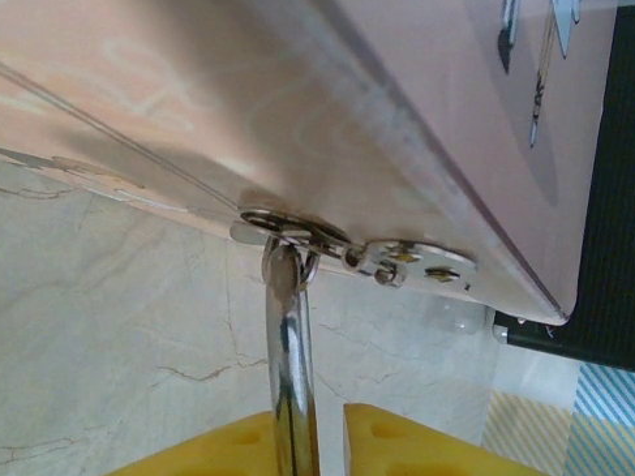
The camera depth at the surface at [257, 274] is 0.163 meters.
The camera is separated from the surface at [98, 344] by 0.115 meters.
The surface at [251, 423] has a depth from the camera of 0.081 meters.
The surface at [603, 382] is at a depth of 0.544 meters.
The image puts the surface at [172, 464] at a depth of 0.069 meters.
In camera coordinates, the surface at [429, 376] has a depth of 0.336 meters.
In camera coordinates, the surface at [35, 355] has a depth of 0.103 meters.
